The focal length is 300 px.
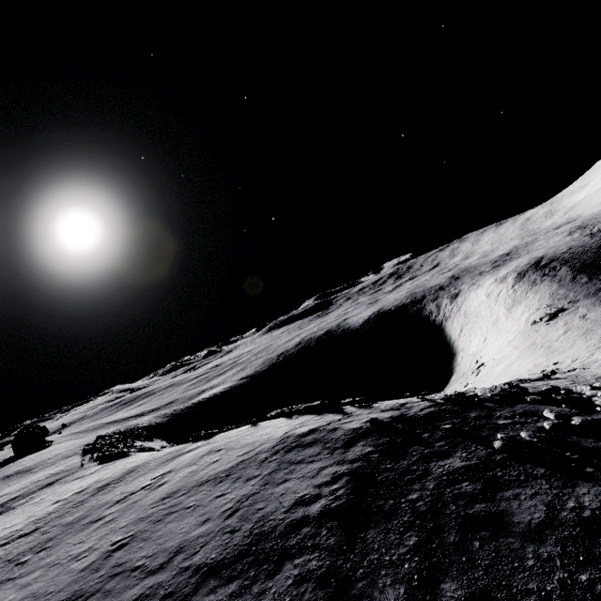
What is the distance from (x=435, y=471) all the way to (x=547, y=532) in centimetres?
370

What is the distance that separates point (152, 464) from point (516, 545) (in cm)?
2153

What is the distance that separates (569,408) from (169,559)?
60.9 ft

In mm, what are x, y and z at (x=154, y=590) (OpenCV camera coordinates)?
(-4434, 8797, 9125)

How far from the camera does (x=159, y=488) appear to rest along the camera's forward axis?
16.0 metres

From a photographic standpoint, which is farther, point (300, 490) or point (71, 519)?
point (71, 519)

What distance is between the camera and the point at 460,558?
757cm

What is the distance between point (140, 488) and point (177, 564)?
9.32m

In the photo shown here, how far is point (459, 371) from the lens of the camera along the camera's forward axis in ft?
203

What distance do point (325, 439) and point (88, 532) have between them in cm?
1200

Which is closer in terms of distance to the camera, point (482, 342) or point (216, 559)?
point (216, 559)

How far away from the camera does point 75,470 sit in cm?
3247

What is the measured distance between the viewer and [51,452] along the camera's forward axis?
55750 millimetres

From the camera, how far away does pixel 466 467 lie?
11.0 metres

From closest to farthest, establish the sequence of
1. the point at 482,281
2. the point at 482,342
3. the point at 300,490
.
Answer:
the point at 300,490 < the point at 482,342 < the point at 482,281

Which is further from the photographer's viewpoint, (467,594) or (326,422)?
(326,422)

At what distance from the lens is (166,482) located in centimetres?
1653

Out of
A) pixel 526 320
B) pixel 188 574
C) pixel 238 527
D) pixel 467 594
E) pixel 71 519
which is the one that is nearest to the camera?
pixel 467 594

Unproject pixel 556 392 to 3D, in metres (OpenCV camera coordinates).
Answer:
(15.16, 5.48, 17.80)

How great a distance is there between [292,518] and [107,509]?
12.3 meters

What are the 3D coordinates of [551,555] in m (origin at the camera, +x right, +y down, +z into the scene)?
(5.96, 6.05, 7.12)

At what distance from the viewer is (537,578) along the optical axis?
670cm

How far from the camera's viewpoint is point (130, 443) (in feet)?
151
